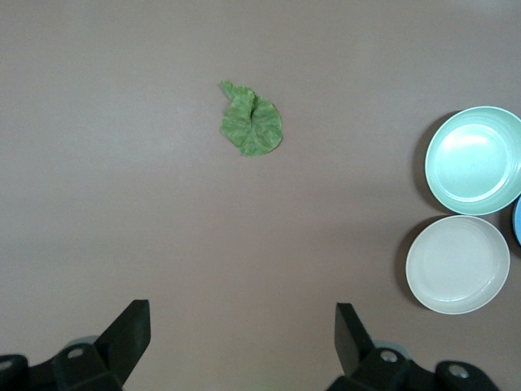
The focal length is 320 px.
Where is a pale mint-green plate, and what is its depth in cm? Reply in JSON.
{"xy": [473, 159], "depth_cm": 58.7}
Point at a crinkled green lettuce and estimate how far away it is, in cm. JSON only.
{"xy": [252, 122], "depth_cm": 58.4}
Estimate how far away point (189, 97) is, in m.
0.584
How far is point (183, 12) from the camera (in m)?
0.563
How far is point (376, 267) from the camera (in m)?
0.627
